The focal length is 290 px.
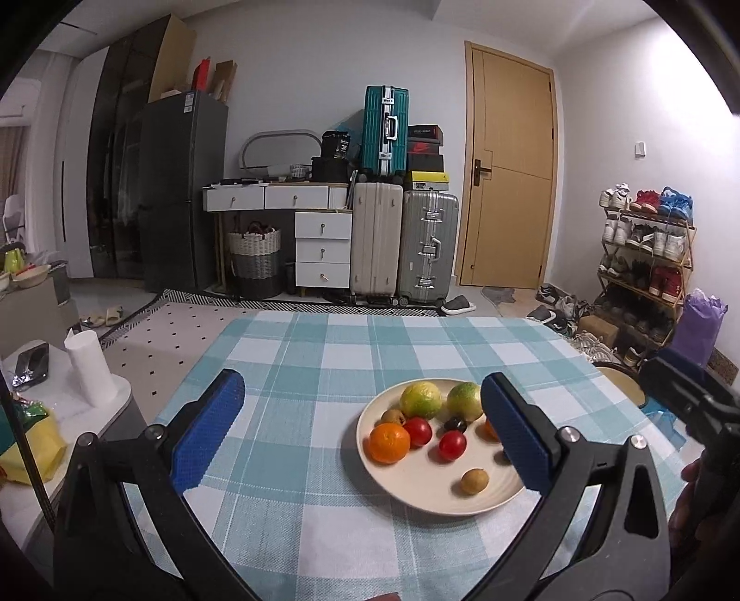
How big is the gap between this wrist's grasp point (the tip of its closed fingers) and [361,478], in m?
0.174

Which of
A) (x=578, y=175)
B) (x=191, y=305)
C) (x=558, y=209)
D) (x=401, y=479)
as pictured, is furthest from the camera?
(x=558, y=209)

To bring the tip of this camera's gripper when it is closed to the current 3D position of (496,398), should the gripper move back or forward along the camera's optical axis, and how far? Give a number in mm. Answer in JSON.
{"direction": "back", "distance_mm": 39}

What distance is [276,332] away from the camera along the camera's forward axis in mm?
493

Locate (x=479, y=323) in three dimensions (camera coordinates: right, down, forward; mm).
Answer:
(250, 73, 569)

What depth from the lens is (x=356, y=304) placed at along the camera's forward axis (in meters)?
1.776

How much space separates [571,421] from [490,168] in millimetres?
2187

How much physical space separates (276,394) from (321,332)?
183 mm

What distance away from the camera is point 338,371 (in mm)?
396

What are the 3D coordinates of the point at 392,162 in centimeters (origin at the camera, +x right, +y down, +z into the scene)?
(17.9, -76.2, 158.5)

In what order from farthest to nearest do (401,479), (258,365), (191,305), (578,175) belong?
(578,175), (191,305), (258,365), (401,479)

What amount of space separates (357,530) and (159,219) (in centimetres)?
207.1

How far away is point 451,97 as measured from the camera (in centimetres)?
179.1

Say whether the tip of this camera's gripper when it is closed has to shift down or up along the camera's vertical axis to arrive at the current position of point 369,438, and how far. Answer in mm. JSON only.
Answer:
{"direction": "down", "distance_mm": 108}

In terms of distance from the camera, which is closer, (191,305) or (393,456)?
(393,456)

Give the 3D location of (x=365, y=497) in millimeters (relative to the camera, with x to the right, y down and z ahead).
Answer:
(3, 187, 206)

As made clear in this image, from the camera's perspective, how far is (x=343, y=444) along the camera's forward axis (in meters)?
0.270

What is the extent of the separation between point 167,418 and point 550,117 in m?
2.990

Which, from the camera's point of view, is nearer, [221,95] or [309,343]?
[309,343]

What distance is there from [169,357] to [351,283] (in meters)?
1.144

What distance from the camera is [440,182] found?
169.5 cm

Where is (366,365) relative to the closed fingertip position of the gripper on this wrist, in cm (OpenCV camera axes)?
(0.5, 7.9, 28.5)

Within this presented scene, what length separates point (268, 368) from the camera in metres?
0.388

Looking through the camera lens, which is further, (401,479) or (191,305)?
(191,305)

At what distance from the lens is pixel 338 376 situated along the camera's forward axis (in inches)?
15.28

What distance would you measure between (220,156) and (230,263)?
85.4 centimetres

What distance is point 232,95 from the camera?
1739 millimetres
